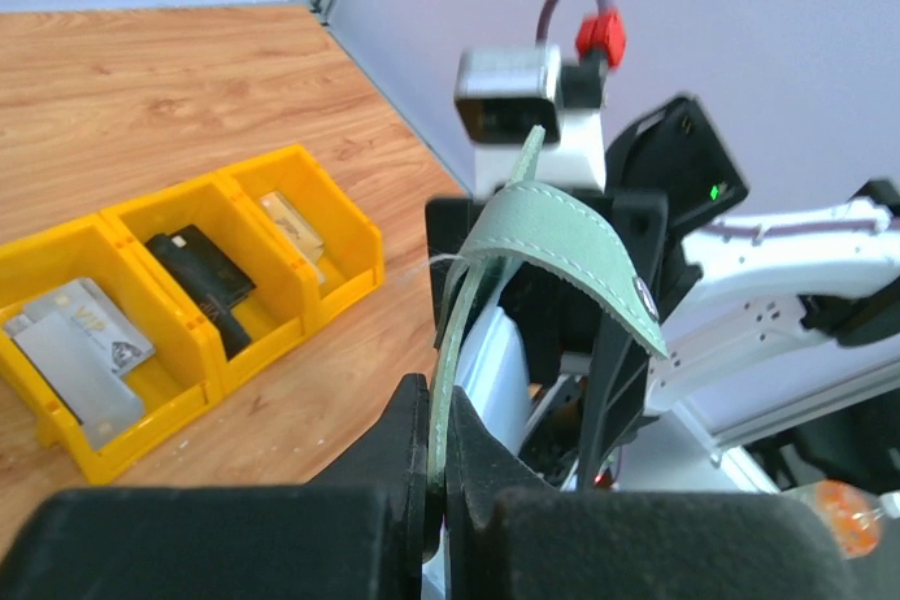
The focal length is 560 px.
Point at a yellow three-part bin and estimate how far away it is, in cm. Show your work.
Pixel: (92, 247)
Edges: (108, 208), (238, 386)
Size in the image = √((238 − 108)² + (386 − 208)²) = 220 px
Actual size ≈ 18.1 cm
Distance from the camera = focal length × actual size ÷ size in the image = 560 × 18.1 ÷ 220 = 46.1 cm
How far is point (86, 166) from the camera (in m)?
0.552
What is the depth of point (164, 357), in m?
0.483
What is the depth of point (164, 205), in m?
0.506
